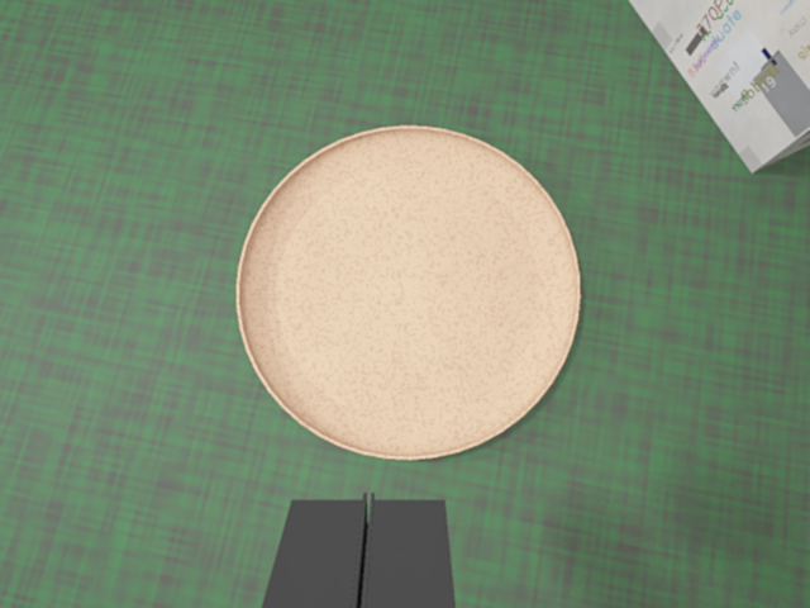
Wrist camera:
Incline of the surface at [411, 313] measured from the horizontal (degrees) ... 0 degrees
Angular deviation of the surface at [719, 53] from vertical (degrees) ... 0 degrees
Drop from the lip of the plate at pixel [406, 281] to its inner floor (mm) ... 12 millimeters
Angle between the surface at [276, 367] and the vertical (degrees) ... 63 degrees
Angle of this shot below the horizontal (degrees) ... 77 degrees
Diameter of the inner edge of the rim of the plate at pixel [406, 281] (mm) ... 180 millimeters
